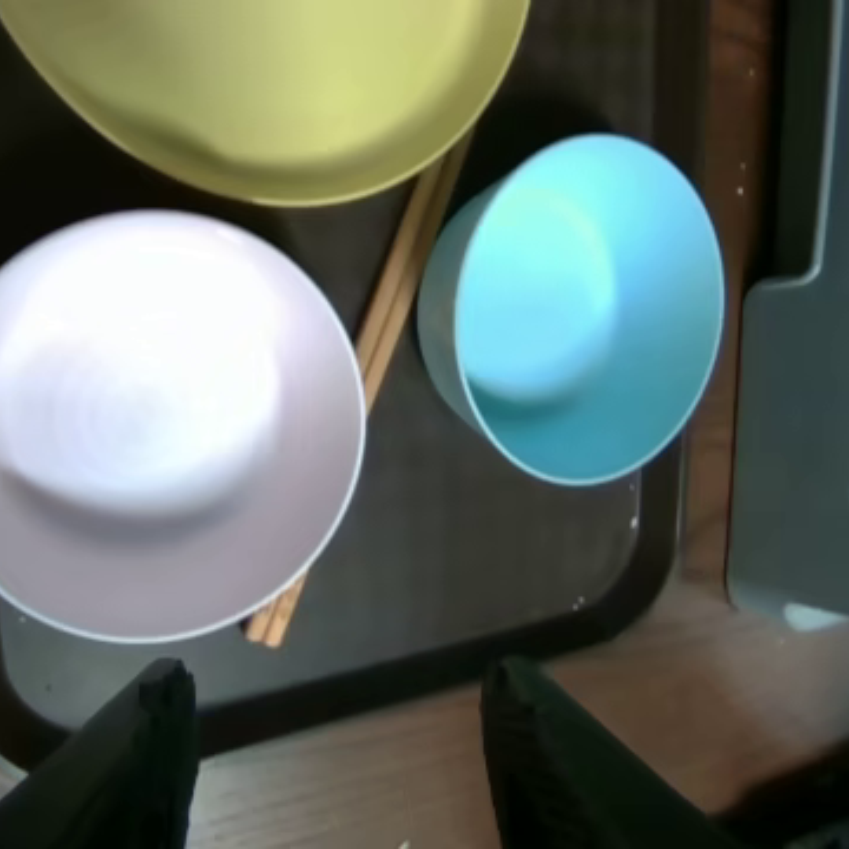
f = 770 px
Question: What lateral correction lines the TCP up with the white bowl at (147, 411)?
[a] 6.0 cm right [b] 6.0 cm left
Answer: [b]

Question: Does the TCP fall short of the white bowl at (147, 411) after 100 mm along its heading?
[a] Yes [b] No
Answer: [a]

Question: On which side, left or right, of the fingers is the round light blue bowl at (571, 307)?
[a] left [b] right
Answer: [b]

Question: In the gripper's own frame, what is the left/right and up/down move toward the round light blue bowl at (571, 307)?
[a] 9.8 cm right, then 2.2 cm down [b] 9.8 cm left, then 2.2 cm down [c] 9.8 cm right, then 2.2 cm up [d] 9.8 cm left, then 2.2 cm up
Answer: [a]

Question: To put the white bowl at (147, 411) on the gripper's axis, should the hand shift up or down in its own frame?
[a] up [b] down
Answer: [b]

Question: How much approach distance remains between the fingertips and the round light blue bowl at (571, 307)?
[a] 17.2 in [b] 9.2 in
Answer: [b]

